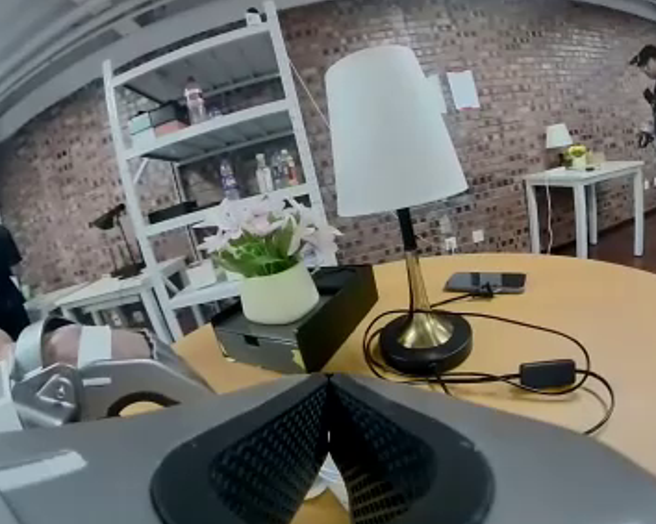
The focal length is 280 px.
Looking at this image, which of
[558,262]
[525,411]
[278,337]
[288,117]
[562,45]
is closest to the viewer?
[525,411]

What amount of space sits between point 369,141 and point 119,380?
10.88 inches

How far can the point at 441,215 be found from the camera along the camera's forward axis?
1917mm

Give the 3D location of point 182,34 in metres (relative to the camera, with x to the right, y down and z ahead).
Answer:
(-1.079, -1.639, 1.513)

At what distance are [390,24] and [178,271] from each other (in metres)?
2.349

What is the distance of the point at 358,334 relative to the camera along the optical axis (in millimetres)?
452

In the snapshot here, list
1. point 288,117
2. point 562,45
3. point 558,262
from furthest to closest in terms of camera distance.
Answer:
point 562,45
point 288,117
point 558,262

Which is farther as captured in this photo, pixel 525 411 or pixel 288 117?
pixel 288 117

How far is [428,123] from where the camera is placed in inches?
9.65

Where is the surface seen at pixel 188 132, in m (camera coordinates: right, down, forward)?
(-0.677, -0.613, 1.170)

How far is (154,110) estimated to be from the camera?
3.786ft

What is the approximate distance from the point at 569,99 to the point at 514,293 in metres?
2.601

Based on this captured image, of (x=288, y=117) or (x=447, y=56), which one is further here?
(x=447, y=56)

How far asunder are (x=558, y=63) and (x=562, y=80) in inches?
6.03

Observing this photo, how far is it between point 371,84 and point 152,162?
2095 millimetres

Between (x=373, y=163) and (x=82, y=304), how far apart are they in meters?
1.984

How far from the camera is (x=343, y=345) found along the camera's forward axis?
42.9 centimetres

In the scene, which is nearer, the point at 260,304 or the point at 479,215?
the point at 260,304

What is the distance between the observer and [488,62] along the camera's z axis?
63.99 inches

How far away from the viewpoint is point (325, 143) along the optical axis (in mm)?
1781

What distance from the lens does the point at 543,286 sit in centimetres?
42.3

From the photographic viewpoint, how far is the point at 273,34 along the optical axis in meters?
1.061

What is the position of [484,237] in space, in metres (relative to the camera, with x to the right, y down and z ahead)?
(1.205, -0.170, 1.968)
